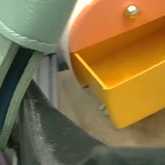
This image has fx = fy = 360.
Give me the depth of the strap located at <34, 2>. Report lengths in cm.
10.0 cm.
Find the distance between the spot at <67, 7> and the camera. Report lengths in cm.
10.2 cm.
Guess how far the spot at <76, 38> is from the lens. Report lengths in cm.
56.7 cm.
distance camera the spot at <36, 47>
Report lengths in cm.
10.4 cm.
What is the direct line distance between the strap located at <34, 2> and the spot at <54, 140>? Report lengths in cm.
4.0 cm.
How far off is the spot at <24, 100> from whoever took this picture? Report lengths in cm.
11.5 cm.
Can you measure the spot at <24, 100> to the spot at <43, 112>? Report lengths in cm.
1.4 cm.
The spot at <64, 20> from the spot at <67, 7>, distance? Report lengths in cm.
0.4 cm.
